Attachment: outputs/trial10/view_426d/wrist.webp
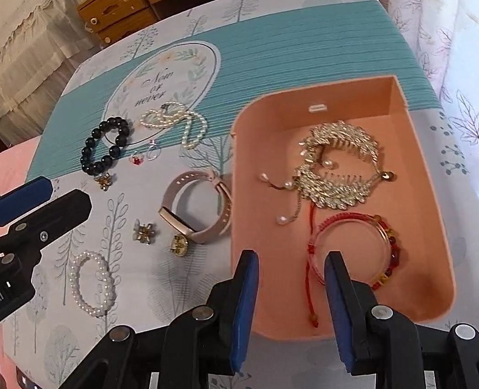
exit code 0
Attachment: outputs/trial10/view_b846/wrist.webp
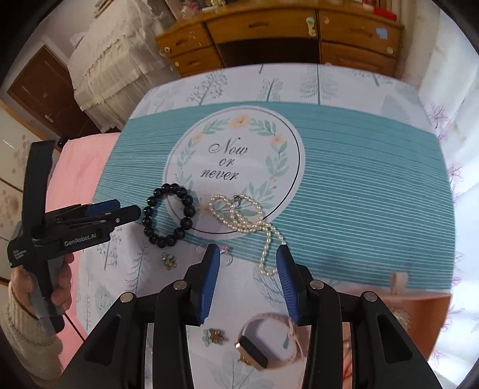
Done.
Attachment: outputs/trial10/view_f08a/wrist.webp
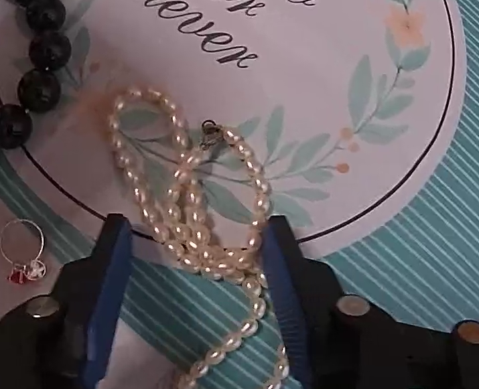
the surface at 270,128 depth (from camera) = 13.9 centimeters
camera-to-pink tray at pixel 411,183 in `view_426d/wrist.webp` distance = 18.0 centimeters
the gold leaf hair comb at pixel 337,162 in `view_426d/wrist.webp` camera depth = 21.7 centimeters
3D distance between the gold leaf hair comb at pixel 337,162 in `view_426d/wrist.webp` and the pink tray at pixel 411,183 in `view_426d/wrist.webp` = 6.3 centimeters
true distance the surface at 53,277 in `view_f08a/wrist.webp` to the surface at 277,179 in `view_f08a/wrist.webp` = 8.2 centimeters
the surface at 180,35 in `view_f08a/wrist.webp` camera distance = 13.9 centimeters
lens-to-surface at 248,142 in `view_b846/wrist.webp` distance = 23.8 centimeters
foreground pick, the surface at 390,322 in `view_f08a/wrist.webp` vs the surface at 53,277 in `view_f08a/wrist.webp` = the surface at 390,322 in `view_f08a/wrist.webp`
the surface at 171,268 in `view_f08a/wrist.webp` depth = 13.0 centimeters
